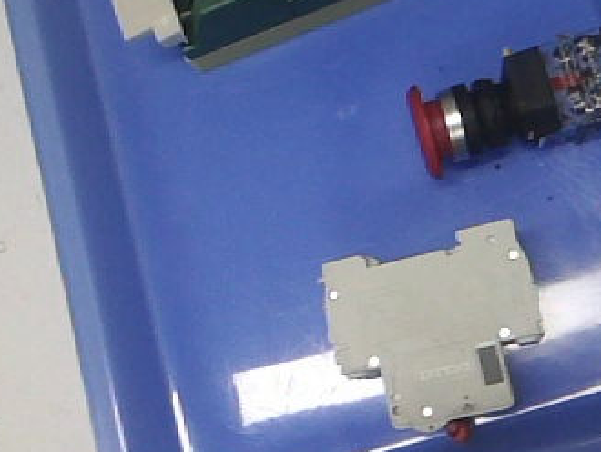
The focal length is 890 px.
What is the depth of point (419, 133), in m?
0.34
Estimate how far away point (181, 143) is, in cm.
39.7
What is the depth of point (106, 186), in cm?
39.2
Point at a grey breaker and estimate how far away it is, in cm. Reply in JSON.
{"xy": [436, 325], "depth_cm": 32.0}
